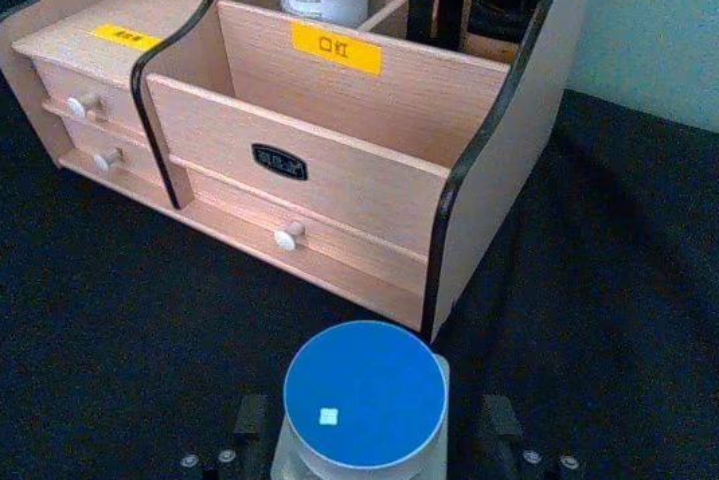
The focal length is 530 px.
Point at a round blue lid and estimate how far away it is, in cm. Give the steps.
Position in the image: (367, 389)
Endpoints: (284, 395), (446, 395)
Span in pixels = 446 - 284 = 162 px
Actual span ≈ 5.3 cm
Depth = focal length × actual span / span in pixels = 530 × 5.3 / 162 = 17.3 cm
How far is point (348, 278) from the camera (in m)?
0.27
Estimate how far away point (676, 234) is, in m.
0.29
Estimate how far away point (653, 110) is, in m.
0.38
